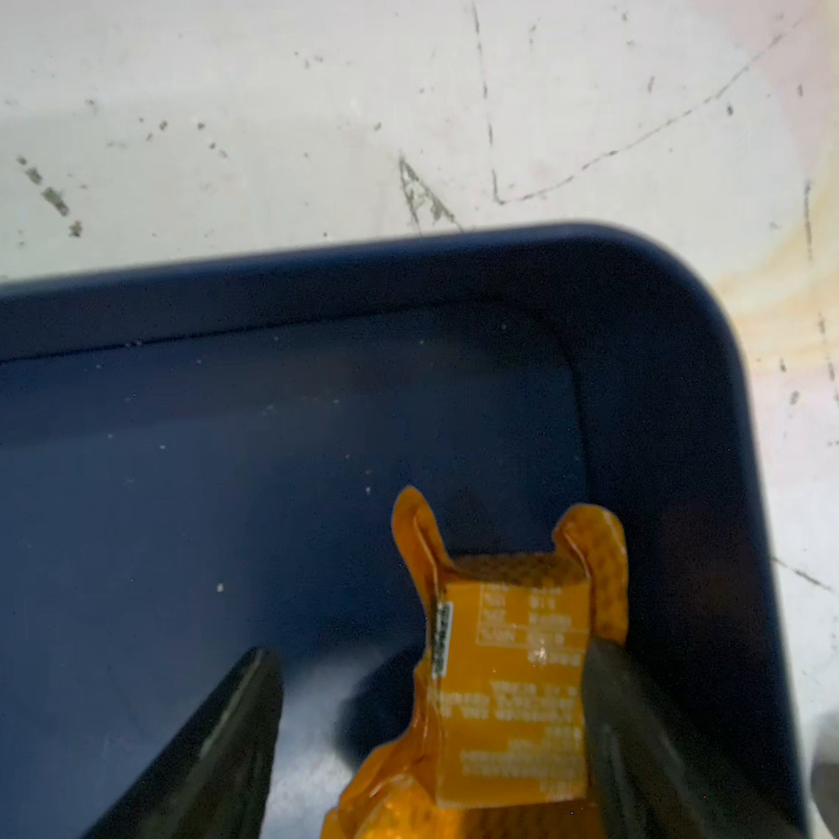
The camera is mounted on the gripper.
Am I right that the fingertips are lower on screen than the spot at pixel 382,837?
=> no
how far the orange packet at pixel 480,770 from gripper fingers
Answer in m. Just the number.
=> 0.018
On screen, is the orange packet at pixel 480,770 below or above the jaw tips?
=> below
